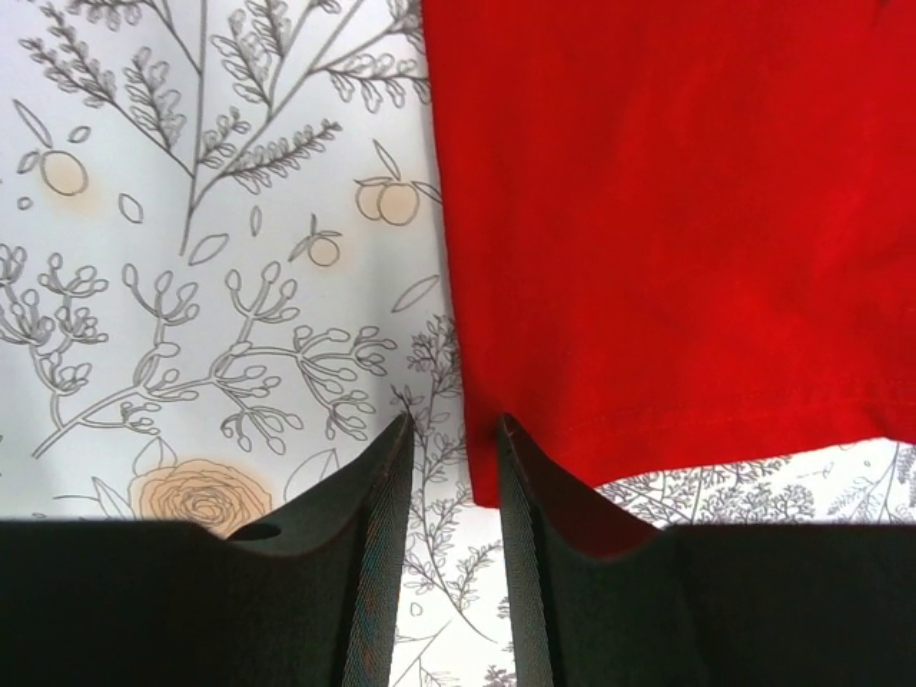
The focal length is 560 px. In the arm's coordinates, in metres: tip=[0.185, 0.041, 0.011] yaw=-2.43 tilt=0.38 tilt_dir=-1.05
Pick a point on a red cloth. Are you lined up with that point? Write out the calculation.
Red cloth: at (679, 179)
Going straight down, the gripper lands at: (452, 416)
Offset right in the picture ≈ 0.050 m
Offset up in the picture ≈ 0.063 m
Picture right, in the arm's axes = (cos(yaw), sin(yaw)) = (cos(-2.43), sin(-2.43)) = (-0.757, -0.653)
Picture up, in the arm's axes = (-sin(yaw), cos(yaw)) = (0.653, -0.757)
Move = offset right · picture right + offset up · picture up = 0.050 · (-0.757, -0.653) + 0.063 · (0.653, -0.757) = (0.003, -0.080) m
Target = tip + move = (0.185, 0.041) + (0.003, -0.080) = (0.188, -0.039) m
Distance to move = √(0.003² + (-0.080)²) = 0.080 m
Lined up (within 0.02 m)? 0.080 ≥ 0.02, so no
